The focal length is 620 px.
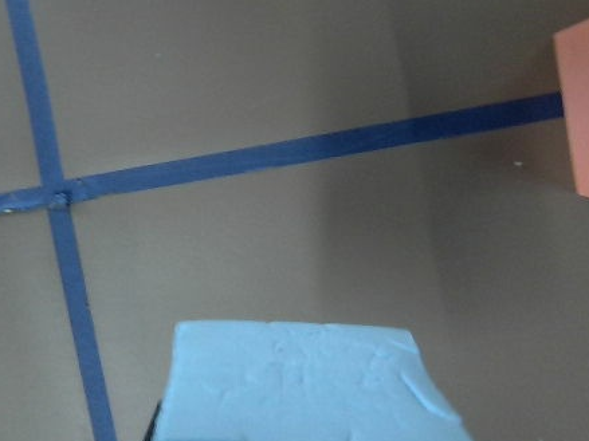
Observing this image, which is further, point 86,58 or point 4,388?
point 4,388

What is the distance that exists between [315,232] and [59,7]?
5.56 inches

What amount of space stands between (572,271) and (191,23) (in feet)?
0.595

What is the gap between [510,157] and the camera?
25.1cm

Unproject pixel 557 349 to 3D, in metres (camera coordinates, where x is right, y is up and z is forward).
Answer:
(0.105, -0.052, 0.260)

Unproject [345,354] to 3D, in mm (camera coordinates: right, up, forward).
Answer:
(12, -31, 146)

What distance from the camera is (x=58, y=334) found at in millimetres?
269

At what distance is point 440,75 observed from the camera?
0.813 feet

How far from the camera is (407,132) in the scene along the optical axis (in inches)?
9.88

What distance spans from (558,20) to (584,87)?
34mm

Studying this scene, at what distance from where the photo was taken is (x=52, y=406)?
273mm

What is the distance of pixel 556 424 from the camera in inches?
10.40

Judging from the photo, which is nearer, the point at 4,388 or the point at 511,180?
the point at 511,180

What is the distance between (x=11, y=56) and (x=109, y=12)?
0.153 feet

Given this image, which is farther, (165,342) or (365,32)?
(165,342)

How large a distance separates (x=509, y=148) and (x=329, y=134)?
0.230ft

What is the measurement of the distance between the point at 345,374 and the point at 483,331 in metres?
0.140

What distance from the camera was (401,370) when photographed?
14.1 centimetres

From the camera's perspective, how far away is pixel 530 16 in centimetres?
24.4

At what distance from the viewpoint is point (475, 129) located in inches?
9.84

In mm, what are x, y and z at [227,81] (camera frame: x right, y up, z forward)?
(-27, 57, 251)
